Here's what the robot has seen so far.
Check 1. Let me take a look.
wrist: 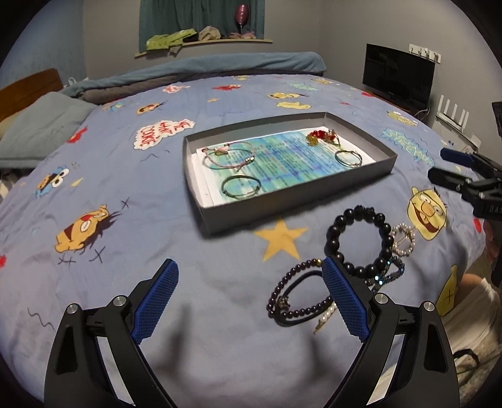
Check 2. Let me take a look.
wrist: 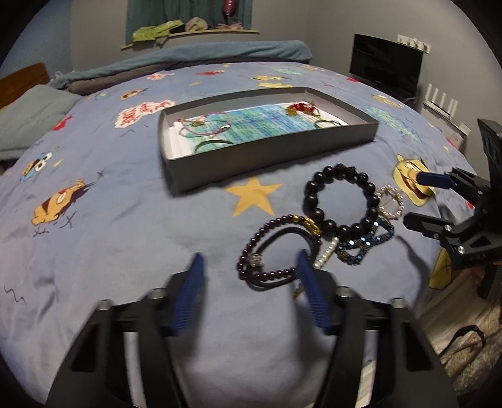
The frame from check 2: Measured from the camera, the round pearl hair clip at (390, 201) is 7.0 inches away.
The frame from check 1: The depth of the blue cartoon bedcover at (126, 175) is 10.7 inches.
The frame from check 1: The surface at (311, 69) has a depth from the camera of 40.8 inches.
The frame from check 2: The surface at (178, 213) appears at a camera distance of 6.2 inches.
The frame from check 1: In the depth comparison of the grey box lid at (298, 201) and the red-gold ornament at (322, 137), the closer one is the grey box lid.
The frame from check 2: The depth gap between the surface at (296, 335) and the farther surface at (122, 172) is 3.6 inches.
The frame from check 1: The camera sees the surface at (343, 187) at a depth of 8.5 inches.
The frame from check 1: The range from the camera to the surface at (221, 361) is 4.4 inches.
